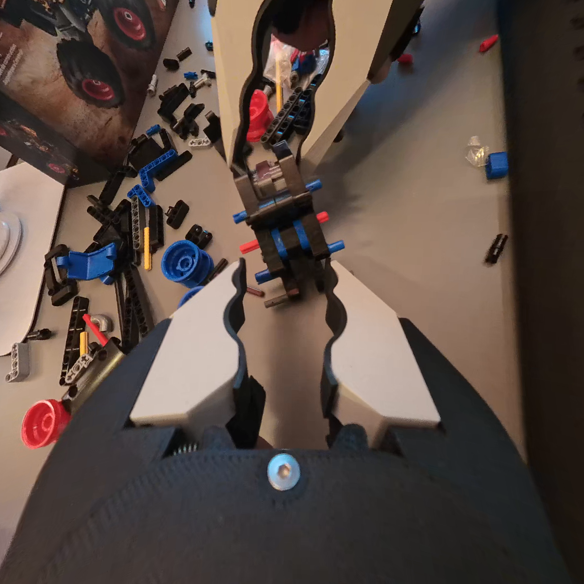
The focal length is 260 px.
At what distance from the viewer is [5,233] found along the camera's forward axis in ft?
0.862

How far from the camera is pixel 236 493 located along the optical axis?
0.046m

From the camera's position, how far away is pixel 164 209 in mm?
226

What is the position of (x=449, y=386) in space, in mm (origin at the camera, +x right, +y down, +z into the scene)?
(41, 25, 70)

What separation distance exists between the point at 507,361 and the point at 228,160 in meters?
0.182

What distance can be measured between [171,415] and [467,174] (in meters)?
0.196

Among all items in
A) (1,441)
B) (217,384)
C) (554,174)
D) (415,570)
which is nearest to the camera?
(415,570)

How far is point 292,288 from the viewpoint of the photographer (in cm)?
15.7

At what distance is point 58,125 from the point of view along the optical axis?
0.203 meters

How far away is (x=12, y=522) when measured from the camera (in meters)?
0.184

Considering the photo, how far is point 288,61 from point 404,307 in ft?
0.750

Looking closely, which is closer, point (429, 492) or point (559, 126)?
point (429, 492)

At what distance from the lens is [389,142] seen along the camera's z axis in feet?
0.600

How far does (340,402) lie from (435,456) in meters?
0.023

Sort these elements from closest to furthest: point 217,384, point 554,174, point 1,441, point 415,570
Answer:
point 415,570 → point 217,384 → point 554,174 → point 1,441

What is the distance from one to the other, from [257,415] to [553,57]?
0.858 feet

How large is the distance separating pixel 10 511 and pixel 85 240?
0.708 feet

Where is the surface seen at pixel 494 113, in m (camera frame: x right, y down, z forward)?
(0.127, -0.112, 0.168)

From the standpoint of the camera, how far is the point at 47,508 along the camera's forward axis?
0.047 metres

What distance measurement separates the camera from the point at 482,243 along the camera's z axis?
150 mm

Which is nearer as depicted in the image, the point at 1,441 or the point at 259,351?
the point at 259,351

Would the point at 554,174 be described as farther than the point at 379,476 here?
Yes

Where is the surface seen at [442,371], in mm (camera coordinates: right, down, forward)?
(42, 22, 74)
